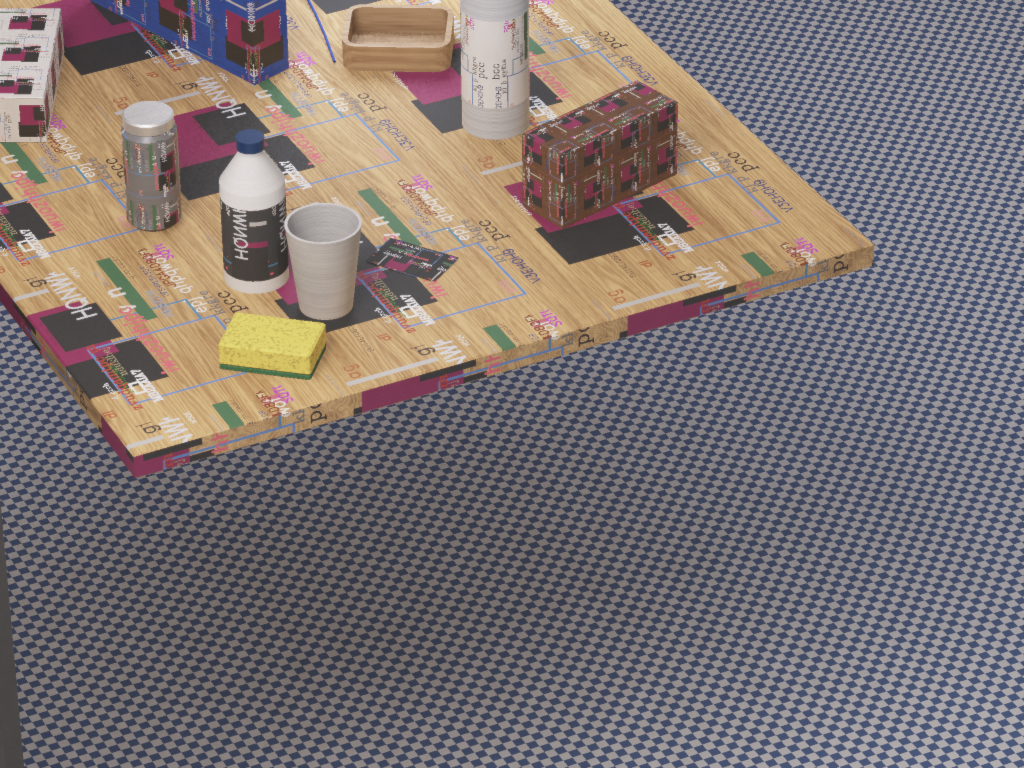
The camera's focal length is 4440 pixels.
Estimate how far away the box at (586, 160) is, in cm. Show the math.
Actual size ≈ 18.9 cm
Edge pixels: (522, 190), (677, 118)
Apparent size = sqrt((677 - 522)^2 + (190 - 118)^2) = 171 px
Distance = focal length * actual size / apparent size = 4440 * 18.9 / 171 = 490.7 cm
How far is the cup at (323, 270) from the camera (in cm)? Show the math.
Actual size ≈ 12.2 cm
Edge pixels: (323, 203), (323, 319)
Apparent size = 319 - 203 = 116 px
Distance = focal length * actual size / apparent size = 4440 * 12.2 / 116 = 467.0 cm
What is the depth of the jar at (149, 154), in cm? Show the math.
Actual size ≈ 14.2 cm
Edge pixels: (147, 101), (154, 231)
Apparent size = sqrt((154 - 147)^2 + (231 - 101)^2) = 130 px
Distance = focal length * actual size / apparent size = 4440 * 14.2 / 130 = 485.0 cm
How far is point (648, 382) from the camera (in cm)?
600.2
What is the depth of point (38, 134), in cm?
494.6
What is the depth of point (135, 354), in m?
4.595
